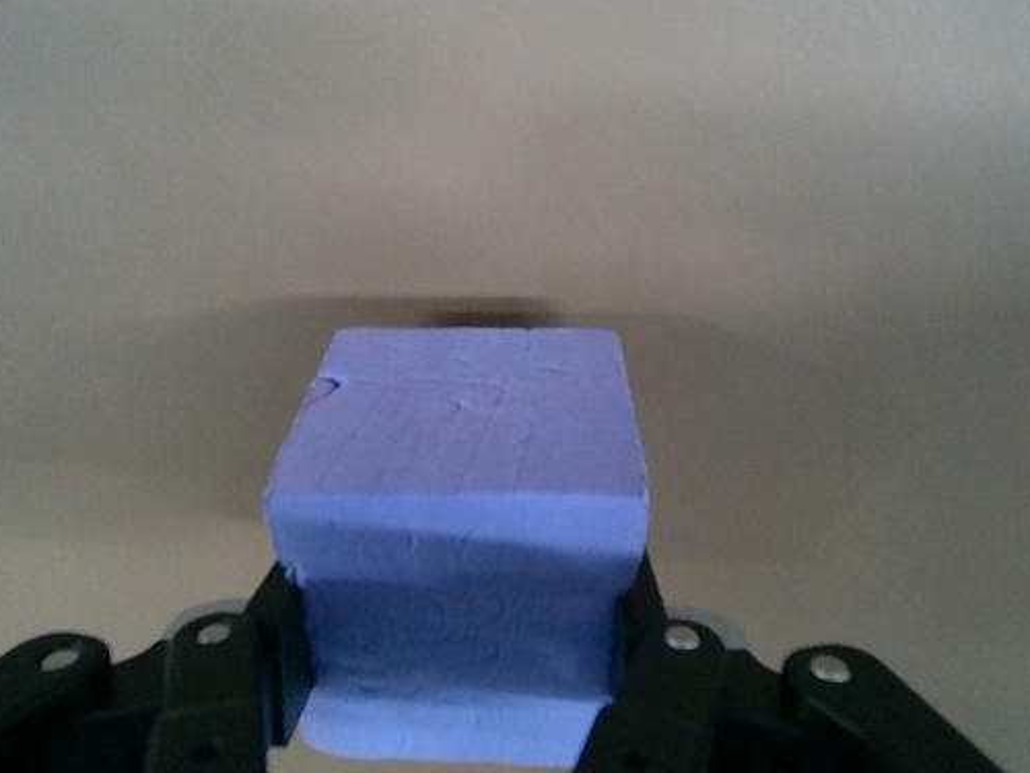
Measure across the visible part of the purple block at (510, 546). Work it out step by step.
Actual size ≈ 5.6 cm
Edge pixels: (274, 543), (640, 549)
Apparent size = sqrt((640 - 274)^2 + (549 - 543)^2) = 366 px
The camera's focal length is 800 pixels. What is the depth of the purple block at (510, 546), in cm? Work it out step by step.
Depth = focal length * actual size / apparent size = 800 * 5.6 / 366 = 12.2 cm
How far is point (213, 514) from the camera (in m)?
0.215
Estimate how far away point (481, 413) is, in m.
0.135
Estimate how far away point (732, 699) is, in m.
0.108
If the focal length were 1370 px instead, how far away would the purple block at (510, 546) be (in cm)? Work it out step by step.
Depth = focal length * actual size / apparent size = 1370 * 5.6 / 366 = 21.0 cm
